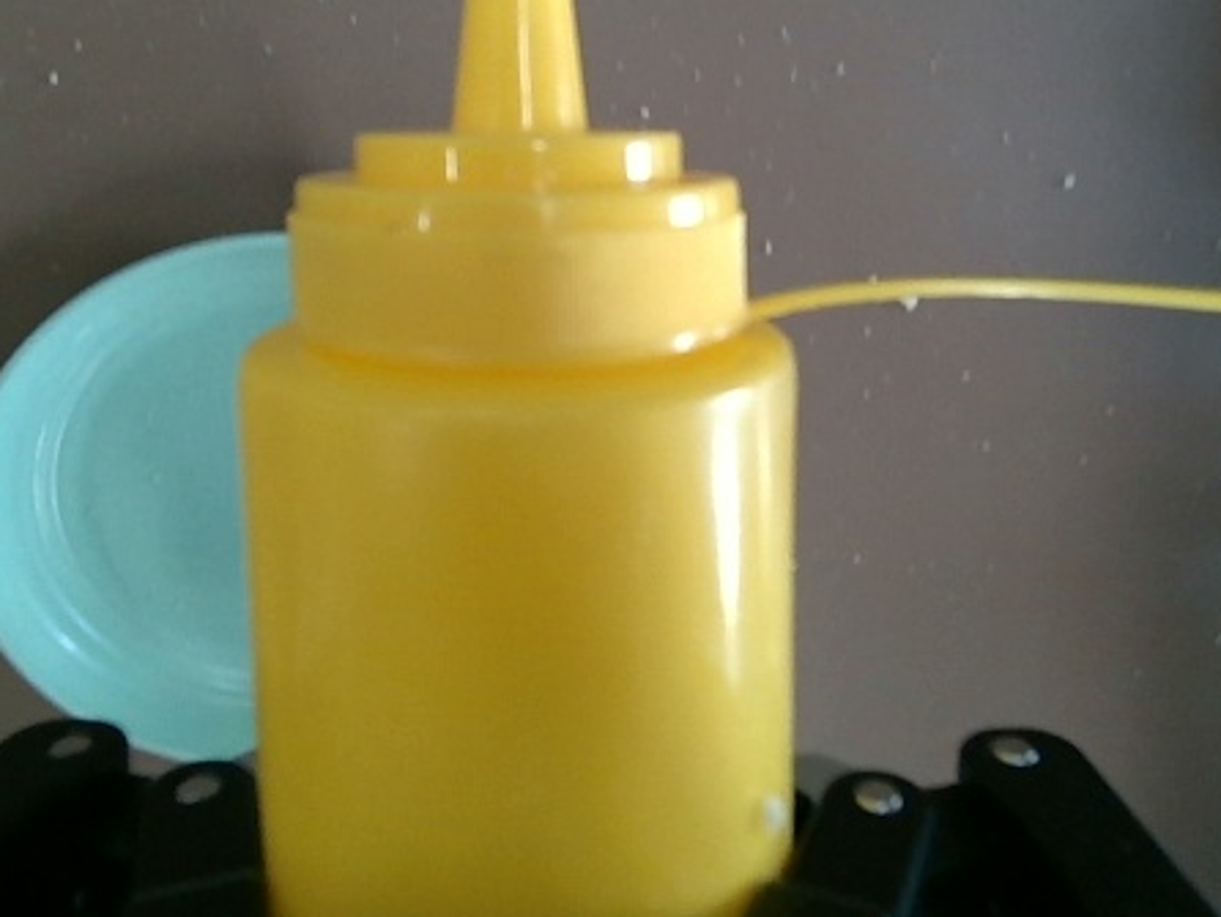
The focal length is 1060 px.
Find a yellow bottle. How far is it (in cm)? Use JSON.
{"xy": [521, 409], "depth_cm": 7.6}
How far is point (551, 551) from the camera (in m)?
0.079
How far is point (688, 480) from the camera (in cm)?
8.2
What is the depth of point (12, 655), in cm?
33.5
